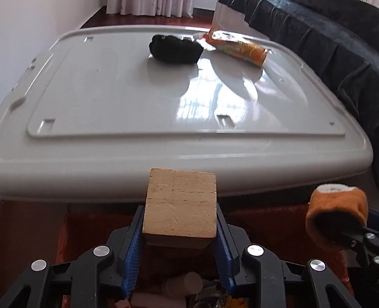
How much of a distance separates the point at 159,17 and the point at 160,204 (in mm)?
2040

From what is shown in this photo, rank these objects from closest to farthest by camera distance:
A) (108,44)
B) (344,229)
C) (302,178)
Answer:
(344,229) < (302,178) < (108,44)

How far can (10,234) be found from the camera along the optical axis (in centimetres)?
40.7

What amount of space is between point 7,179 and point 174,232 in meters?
0.19

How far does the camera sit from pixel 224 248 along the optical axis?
0.266 ft

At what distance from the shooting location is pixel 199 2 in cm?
171.7

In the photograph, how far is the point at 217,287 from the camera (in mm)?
370

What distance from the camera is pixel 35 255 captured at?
39.9 cm

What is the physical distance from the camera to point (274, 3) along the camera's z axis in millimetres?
598

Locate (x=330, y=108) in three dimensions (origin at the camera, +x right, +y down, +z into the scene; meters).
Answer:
(0.292, -0.096, 0.365)

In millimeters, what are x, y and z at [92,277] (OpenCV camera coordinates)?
(-33, 42, 58)

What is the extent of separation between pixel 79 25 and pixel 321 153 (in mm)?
1518

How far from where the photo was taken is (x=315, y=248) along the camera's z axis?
0.26 m

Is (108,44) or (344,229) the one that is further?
(108,44)

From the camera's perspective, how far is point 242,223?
25.0 centimetres

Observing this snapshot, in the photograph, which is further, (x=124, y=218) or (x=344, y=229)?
(x=124, y=218)

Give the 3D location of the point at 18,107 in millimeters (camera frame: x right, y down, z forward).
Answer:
(-246, -70, 227)

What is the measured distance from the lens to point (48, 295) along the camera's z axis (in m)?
0.05

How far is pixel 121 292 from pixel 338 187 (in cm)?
17.0

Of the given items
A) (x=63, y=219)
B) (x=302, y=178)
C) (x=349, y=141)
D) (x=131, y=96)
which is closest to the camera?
(x=63, y=219)

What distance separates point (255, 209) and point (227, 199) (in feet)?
0.13

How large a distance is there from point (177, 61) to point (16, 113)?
0.28 metres
